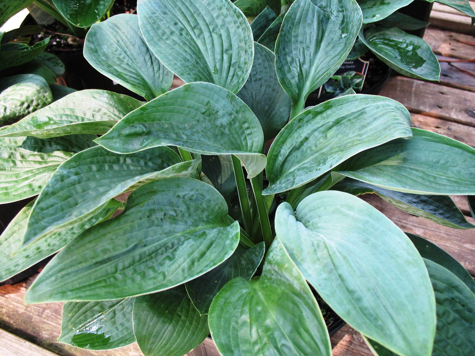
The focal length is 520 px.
**From where this photo was taken, how far away is the large ribbed leaf at pixel [142, 245]? No need to be exact. Say it as you would aloud.**
forty-seven centimetres

**From where this photo was taken, how far away is the point at [253, 262]? No need to be exact. Say it as you would aloud.**
fifty-two centimetres

**From where this photo was taken, how far away is the plant label tag? No need to be exact. Say it as you would aloud.**
eighty-three centimetres

